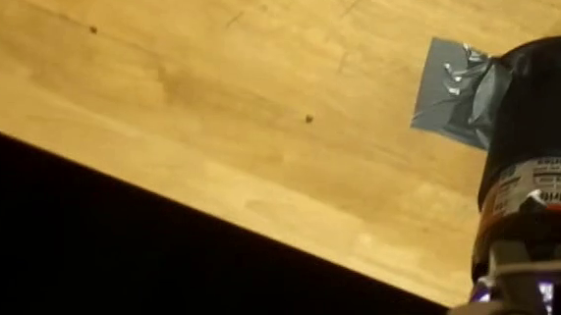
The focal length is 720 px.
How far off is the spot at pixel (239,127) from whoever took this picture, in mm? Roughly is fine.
About 462 mm
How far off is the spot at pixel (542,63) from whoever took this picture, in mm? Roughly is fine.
About 335 mm
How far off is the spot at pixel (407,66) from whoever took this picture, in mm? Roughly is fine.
About 380 mm
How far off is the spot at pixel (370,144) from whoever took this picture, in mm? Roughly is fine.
About 435 mm
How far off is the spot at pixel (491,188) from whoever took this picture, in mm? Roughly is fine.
About 313 mm
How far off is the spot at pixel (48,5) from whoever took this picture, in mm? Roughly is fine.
About 442 mm
